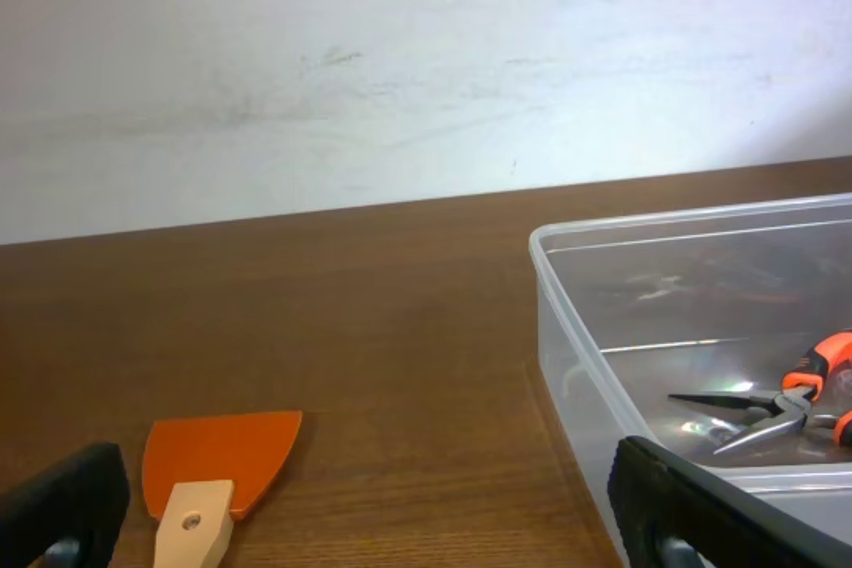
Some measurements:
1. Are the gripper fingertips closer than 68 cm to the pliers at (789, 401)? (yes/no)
Yes.
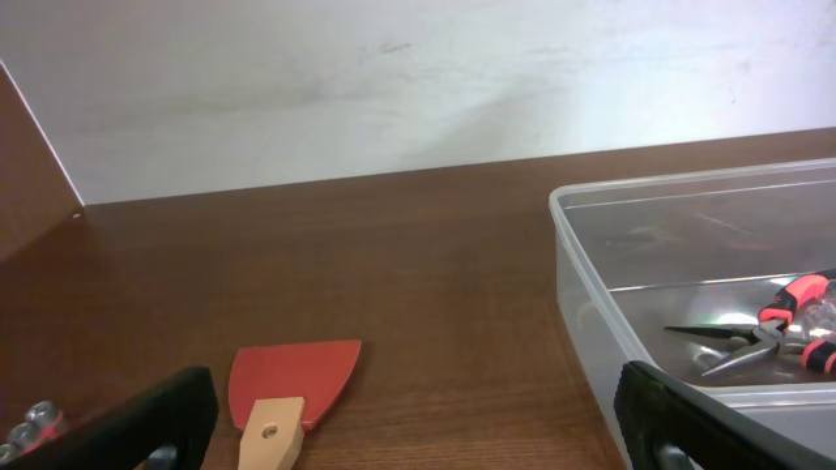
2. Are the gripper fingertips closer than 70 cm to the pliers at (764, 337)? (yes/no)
Yes.
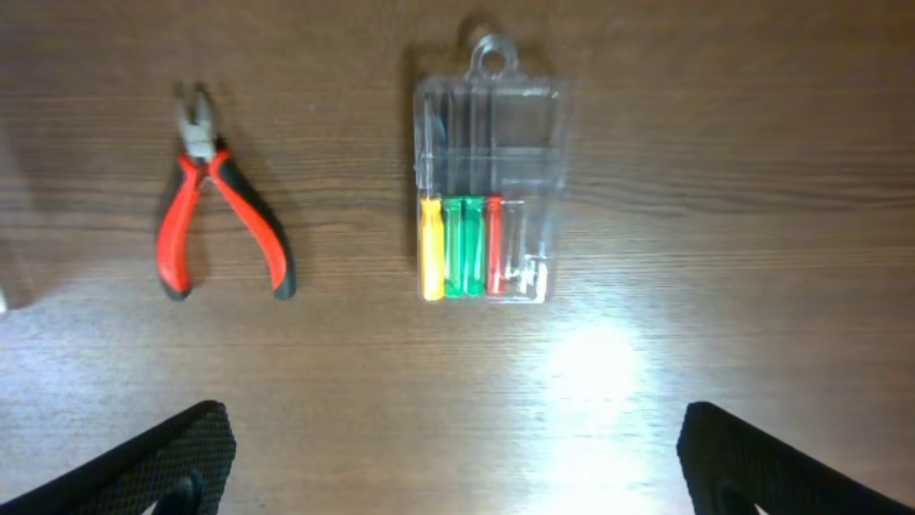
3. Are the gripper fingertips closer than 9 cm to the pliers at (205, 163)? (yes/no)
No.
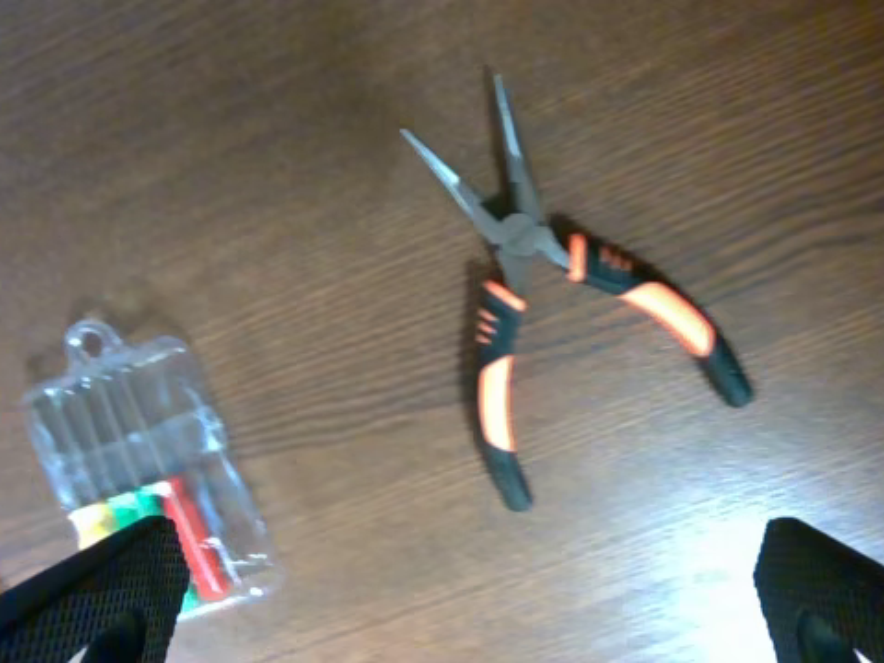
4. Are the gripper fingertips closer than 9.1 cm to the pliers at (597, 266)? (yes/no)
No.
